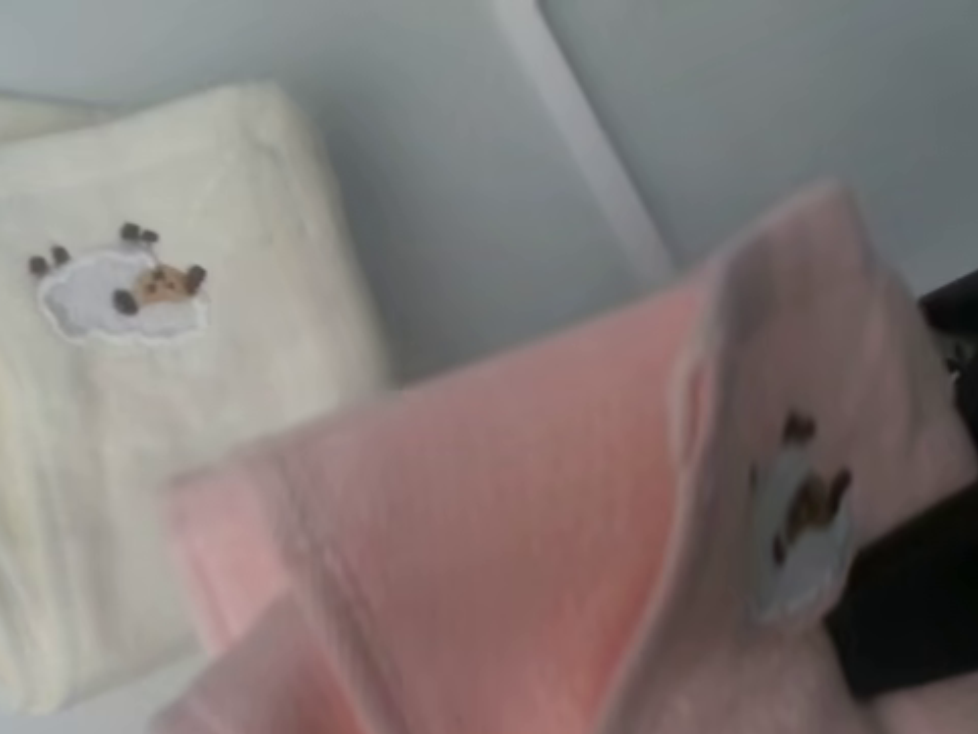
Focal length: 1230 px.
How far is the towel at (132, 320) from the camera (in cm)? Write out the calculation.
True span ≈ 12.4 cm
Edge pixels: (132, 114), (132, 678)
Apparent span = 678 - 114 = 564 px
Depth = focal length · true span / apparent span = 1230 · 12.4 / 564 = 27.0 cm
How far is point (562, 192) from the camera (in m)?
0.402
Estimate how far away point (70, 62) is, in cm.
33.1
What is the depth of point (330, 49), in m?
0.370
